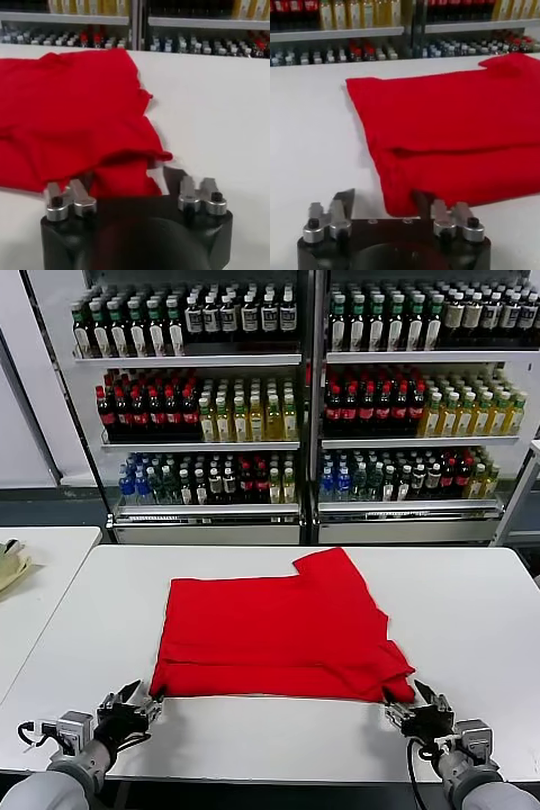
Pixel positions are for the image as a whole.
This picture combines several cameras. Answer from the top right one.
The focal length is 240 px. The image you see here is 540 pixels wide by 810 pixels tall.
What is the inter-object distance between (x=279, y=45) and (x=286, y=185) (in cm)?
143.4

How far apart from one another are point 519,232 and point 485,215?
0.029 meters

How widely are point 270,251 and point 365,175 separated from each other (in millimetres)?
115

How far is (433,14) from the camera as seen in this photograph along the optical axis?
1360 mm

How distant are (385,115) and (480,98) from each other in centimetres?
17.4

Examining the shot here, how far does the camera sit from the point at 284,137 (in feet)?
1.008

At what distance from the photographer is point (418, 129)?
33.8cm

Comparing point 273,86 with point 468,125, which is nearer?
point 468,125

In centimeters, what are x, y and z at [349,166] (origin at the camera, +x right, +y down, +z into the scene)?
(-6.3, 3.6, 27.0)

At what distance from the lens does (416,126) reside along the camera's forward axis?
1.129 ft

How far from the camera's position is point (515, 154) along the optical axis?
1.000 feet

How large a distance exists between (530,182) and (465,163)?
0.065 metres

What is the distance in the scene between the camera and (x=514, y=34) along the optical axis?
1.701 metres

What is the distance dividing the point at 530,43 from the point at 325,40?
50.07 inches

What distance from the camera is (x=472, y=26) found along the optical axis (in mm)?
1407

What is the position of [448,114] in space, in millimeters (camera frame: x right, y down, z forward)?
(65, -32, 381)

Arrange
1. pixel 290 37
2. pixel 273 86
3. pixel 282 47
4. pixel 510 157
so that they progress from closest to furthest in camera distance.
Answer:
pixel 510 157 → pixel 273 86 → pixel 290 37 → pixel 282 47

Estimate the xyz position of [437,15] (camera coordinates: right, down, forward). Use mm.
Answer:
(175, -655, 1373)

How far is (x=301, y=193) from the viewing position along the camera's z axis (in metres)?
0.231

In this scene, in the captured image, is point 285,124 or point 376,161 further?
point 285,124

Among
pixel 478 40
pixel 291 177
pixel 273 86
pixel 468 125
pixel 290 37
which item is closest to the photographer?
pixel 291 177

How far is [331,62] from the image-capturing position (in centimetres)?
129.7

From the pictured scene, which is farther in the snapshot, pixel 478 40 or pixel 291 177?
pixel 478 40
